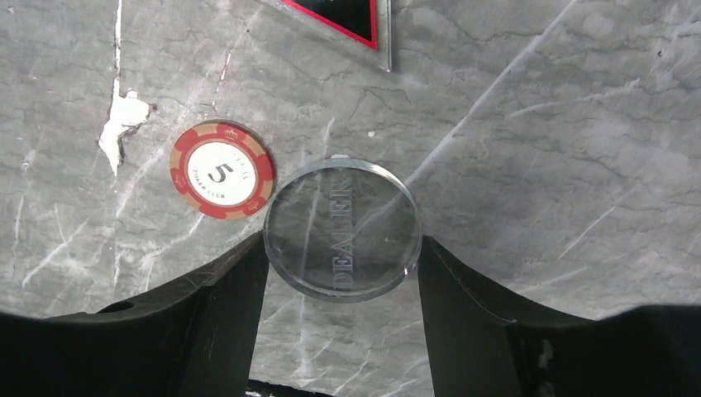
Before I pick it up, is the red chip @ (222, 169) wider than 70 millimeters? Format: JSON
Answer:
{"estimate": false}
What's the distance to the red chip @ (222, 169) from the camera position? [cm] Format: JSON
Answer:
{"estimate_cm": 13.8}
